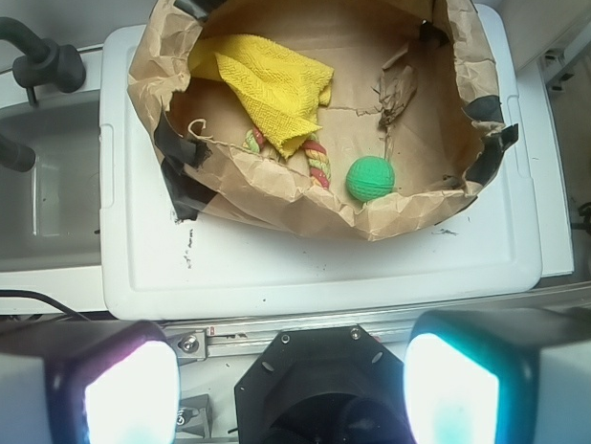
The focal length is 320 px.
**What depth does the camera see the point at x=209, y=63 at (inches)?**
Around 10.2 inches

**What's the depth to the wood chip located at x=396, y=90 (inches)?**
Around 11.6 inches

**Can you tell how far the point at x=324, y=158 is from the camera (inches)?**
Around 11.1 inches

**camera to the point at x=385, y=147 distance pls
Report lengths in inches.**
Around 11.6 inches

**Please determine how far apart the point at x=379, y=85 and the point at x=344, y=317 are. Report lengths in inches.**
Around 8.6 inches

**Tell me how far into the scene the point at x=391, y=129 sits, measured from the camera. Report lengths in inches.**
Around 11.8 inches

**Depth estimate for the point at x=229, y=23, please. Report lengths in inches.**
Around 10.6 inches

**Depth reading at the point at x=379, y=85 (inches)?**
Around 11.8 inches

